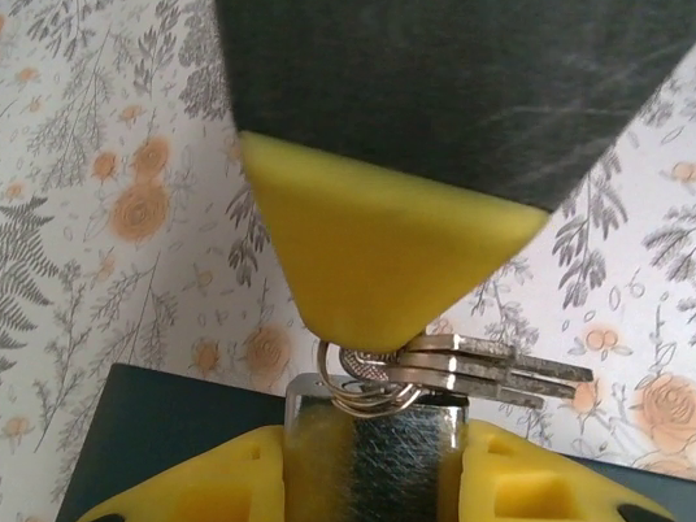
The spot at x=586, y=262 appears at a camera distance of 0.251 m.
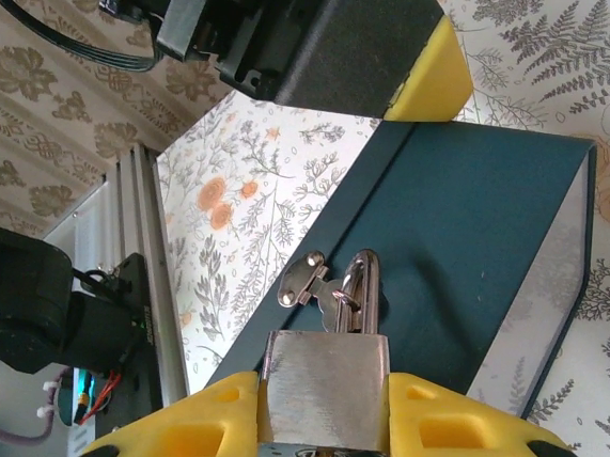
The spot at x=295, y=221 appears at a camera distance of 0.358 m.
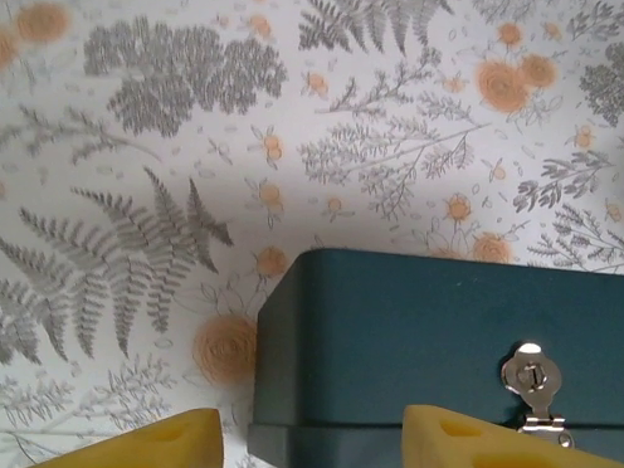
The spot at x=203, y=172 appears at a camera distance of 0.307 m.
